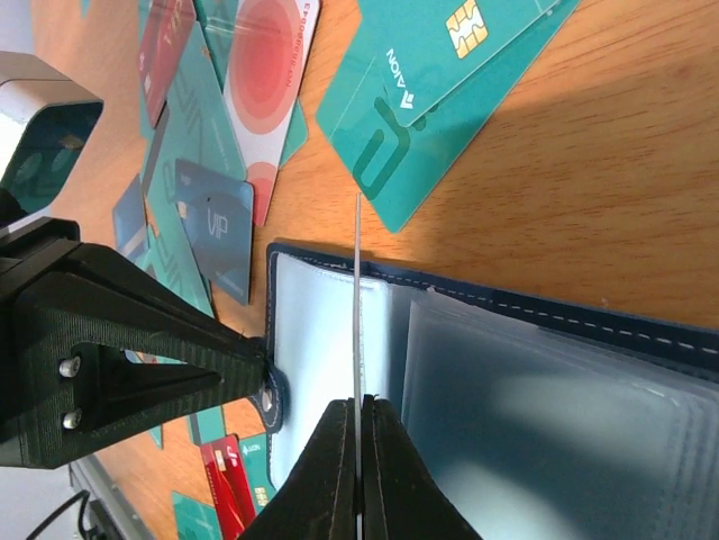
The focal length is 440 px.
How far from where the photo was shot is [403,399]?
11.3 cm

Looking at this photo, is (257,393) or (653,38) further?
(257,393)

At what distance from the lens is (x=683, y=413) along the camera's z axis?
6.7cm

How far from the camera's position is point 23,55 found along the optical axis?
0.407 ft

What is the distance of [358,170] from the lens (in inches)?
5.22

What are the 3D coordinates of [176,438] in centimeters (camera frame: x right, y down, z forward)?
(-11.8, 11.2, 28.9)

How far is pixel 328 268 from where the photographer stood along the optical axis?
13.8cm

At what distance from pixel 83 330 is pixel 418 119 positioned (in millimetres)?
116

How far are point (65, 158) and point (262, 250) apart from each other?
7.4cm

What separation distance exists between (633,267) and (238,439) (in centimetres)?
19.2

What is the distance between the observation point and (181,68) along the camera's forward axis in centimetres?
22.4

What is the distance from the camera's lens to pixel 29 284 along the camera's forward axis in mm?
134

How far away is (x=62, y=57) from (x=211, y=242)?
0.416 metres

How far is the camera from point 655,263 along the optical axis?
0.078 m

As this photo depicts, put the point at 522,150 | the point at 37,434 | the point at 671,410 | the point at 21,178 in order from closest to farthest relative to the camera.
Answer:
the point at 671,410 → the point at 522,150 → the point at 21,178 → the point at 37,434

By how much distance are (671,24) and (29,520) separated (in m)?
0.904

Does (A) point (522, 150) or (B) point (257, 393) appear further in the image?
(B) point (257, 393)

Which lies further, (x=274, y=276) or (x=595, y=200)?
(x=274, y=276)

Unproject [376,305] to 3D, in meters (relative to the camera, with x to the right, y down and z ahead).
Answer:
(0.006, 0.010, 0.119)

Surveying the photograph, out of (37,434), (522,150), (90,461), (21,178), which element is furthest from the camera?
(90,461)

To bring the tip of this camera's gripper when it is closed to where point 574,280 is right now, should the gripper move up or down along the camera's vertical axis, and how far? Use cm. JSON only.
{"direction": "up", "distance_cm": 3.1}

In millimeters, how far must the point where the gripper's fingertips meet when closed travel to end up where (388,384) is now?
24

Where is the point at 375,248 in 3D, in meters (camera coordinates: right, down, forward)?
(0.006, -0.006, 0.131)

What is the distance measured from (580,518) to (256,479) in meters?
0.159

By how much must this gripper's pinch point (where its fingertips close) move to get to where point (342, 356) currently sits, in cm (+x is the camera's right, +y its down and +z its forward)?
(-0.5, -0.8, 3.4)

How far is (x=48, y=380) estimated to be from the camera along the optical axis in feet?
0.447

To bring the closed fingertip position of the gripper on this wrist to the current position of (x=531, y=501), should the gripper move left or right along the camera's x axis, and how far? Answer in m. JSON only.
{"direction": "right", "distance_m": 0.035}
